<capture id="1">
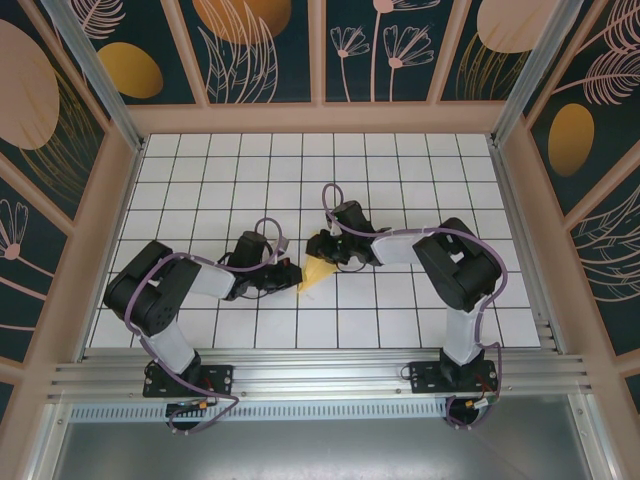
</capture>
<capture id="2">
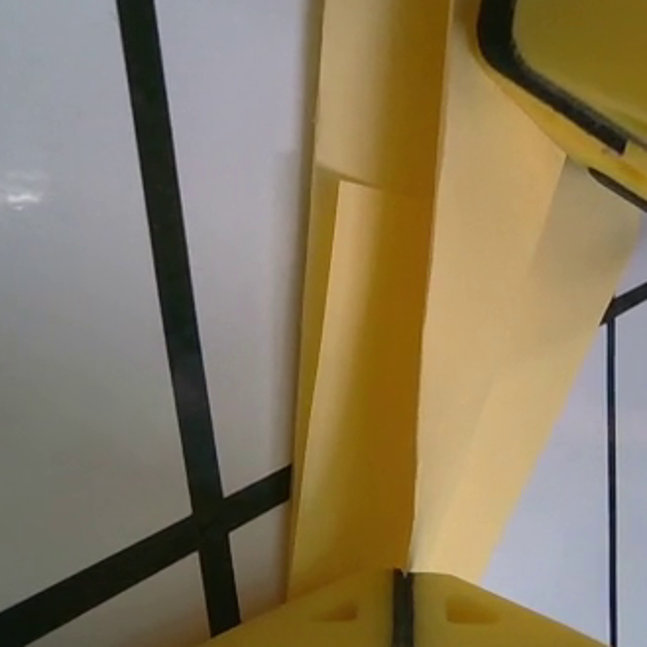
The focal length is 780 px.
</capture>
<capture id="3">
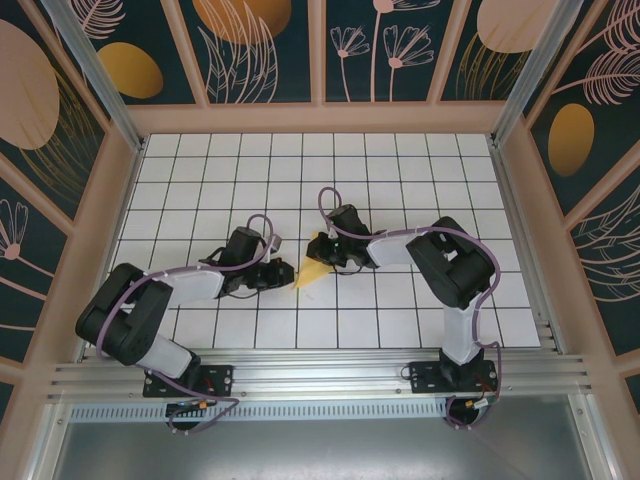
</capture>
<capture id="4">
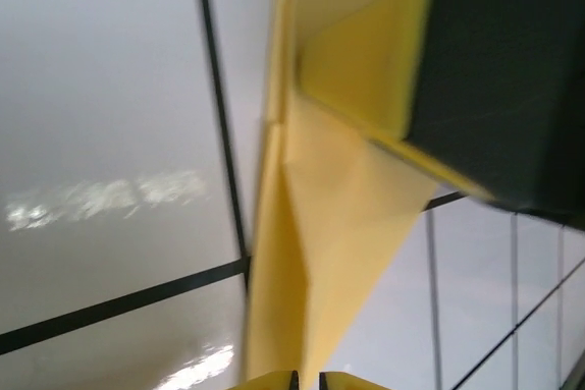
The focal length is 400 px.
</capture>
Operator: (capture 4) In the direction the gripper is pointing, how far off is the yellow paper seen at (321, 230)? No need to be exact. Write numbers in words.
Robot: fifty-three millimetres
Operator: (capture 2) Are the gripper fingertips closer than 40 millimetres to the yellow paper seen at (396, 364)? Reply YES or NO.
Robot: YES
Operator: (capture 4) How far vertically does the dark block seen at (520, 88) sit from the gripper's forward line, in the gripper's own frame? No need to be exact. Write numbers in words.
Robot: up by sixty-four millimetres
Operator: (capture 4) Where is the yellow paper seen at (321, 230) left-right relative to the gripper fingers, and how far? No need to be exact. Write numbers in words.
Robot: right by four millimetres
